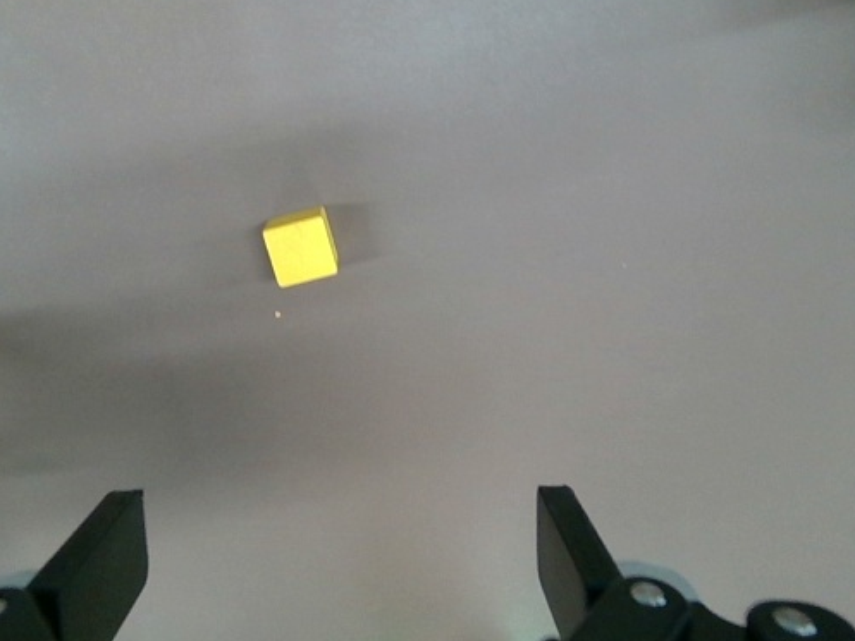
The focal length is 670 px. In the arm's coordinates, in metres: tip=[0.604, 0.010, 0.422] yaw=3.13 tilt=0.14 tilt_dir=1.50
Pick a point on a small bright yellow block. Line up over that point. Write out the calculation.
Small bright yellow block: pixel (300, 239)
Spot straight below the gripper: (372, 202)
Error right in the picture ≈ -0.057 m
Error up in the picture ≈ -0.021 m
Picture right, in the arm's axes = (cos(yaw), sin(yaw)) = (cos(3.13), sin(3.13)) = (-1.000, 0.012)
Picture up, in the arm's axes = (-sin(yaw), cos(yaw)) = (-0.012, -1.000)
Move = error right × picture right + error up × picture up = -0.057 × (-1.000, 0.012) + (-0.021) × (-0.012, -1.000) = (0.057, 0.020) m
New position = tip + move = (0.604, 0.010) + (0.057, 0.020) = (0.661, 0.030) m
Distance to move = √(0.057² + 0.020²) = 0.060 m
Lined up to begin with (within 0.02 m)? 0.060 ≥ 0.02, so no
